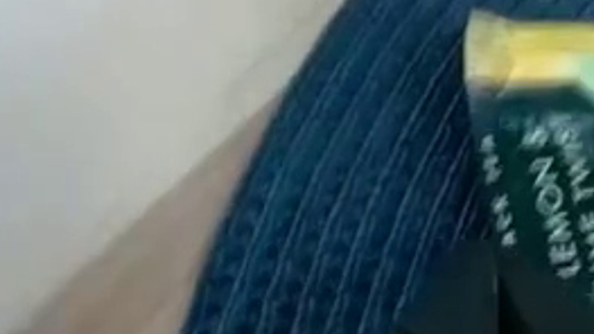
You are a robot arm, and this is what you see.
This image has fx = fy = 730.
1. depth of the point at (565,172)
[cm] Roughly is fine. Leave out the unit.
11
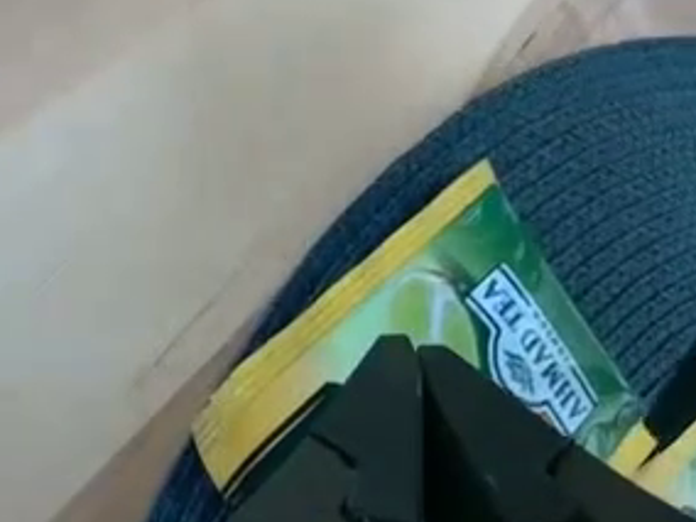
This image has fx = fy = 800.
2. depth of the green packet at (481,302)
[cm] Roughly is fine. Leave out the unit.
14
